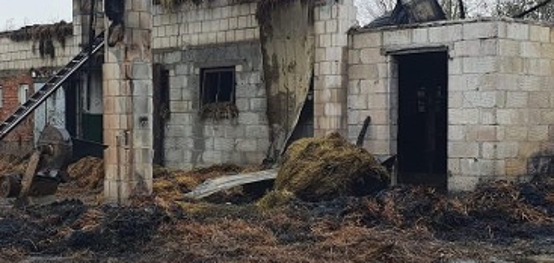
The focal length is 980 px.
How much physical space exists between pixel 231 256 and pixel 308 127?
8666mm

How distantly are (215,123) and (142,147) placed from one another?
4568mm

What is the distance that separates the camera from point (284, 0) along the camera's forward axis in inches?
785

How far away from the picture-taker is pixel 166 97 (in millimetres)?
22057

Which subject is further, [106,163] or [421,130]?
[421,130]

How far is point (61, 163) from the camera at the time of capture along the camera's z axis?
61.8 ft

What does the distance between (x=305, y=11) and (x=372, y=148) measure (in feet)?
10.1

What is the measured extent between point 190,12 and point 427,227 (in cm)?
940

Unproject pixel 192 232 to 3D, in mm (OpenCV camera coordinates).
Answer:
(-1098, 1302, 12600)

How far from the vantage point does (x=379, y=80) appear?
18929 mm

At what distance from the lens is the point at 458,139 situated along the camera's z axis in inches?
690

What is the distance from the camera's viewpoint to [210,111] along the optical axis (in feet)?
69.5

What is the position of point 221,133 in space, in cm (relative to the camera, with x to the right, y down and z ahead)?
(-121, 5, 2098)

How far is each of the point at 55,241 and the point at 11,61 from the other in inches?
565

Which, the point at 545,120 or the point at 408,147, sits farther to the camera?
the point at 408,147

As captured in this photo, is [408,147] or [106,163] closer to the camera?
[106,163]

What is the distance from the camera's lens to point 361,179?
56.1 feet

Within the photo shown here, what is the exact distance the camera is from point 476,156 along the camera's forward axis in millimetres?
17307

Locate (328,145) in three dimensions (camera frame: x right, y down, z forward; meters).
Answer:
(0.90, 0.26, 17.55)

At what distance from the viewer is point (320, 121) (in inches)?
762

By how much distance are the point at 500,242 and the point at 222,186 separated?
19.2ft
